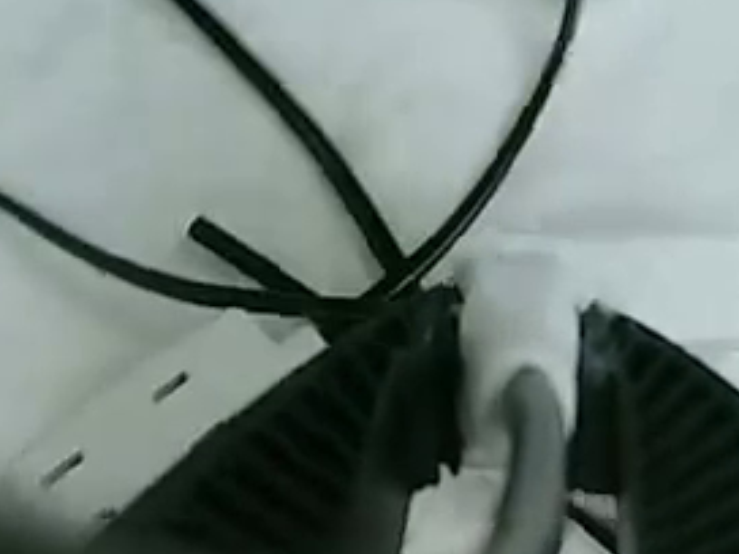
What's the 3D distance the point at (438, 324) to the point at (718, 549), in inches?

Approximately 1.7 in

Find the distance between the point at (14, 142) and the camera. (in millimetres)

Approximately 280 mm

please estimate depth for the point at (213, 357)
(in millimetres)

Approximately 248 mm

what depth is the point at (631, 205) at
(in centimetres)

Approximately 24.6 cm

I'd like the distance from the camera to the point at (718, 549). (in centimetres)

Approximately 9.6 cm

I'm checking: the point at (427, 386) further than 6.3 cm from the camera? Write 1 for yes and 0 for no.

1

